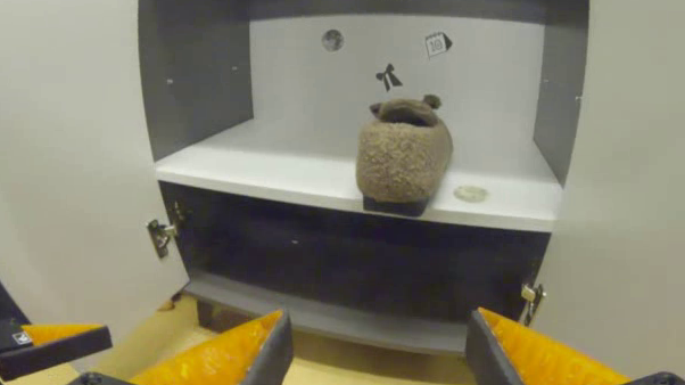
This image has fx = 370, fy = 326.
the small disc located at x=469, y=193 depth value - 33.0 cm
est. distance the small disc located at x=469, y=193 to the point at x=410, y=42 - 31.4 cm
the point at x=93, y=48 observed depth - 29.7 cm
